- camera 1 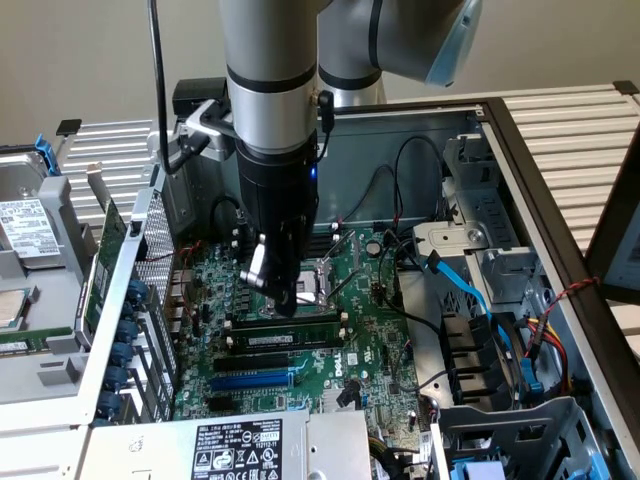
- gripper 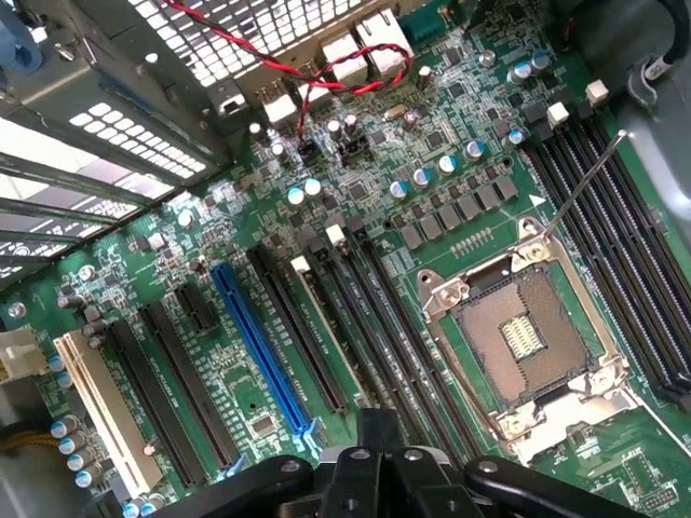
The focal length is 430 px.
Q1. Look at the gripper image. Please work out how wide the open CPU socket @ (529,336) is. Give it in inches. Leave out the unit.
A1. 3.1

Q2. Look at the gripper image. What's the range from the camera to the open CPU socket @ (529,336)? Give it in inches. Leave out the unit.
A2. 8.3

